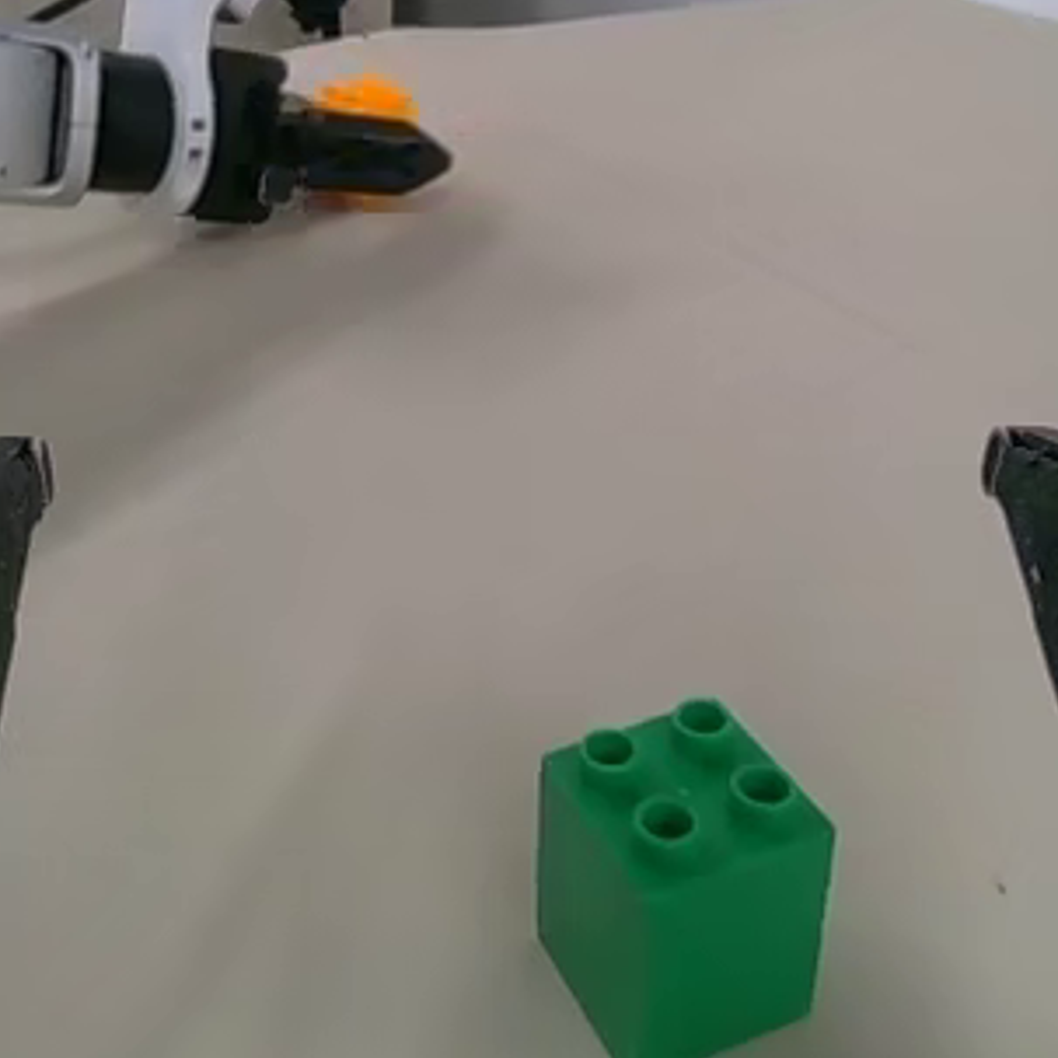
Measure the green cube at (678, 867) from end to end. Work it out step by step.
Real size ≈ 4.8 cm
Edges: (615, 728), (756, 1040)
Size in the image = sqrt((756 - 615)^2 + (1040 - 728)^2) = 342 px
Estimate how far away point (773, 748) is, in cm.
24.8
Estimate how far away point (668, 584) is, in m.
0.301
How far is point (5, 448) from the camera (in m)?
0.098
